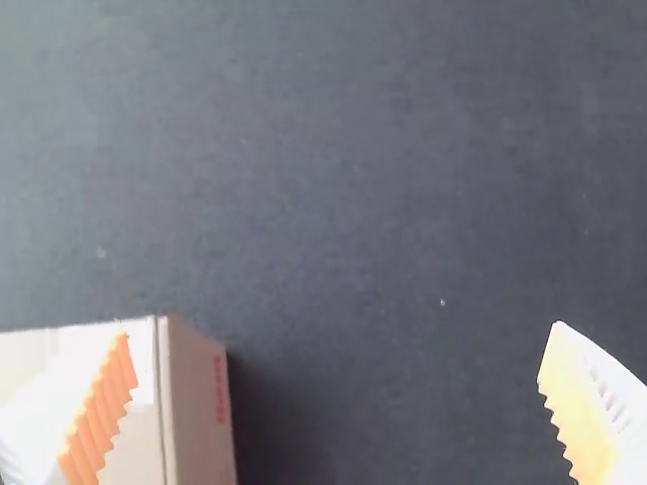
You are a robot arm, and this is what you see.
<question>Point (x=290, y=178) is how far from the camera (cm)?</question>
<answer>40 cm.</answer>
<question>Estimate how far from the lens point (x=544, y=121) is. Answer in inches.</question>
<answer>15 in.</answer>
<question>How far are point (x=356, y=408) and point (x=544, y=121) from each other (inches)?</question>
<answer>9 in.</answer>
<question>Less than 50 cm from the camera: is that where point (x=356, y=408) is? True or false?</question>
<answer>True.</answer>
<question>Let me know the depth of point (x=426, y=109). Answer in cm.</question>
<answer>39 cm.</answer>
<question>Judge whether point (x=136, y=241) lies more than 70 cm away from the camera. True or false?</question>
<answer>False.</answer>
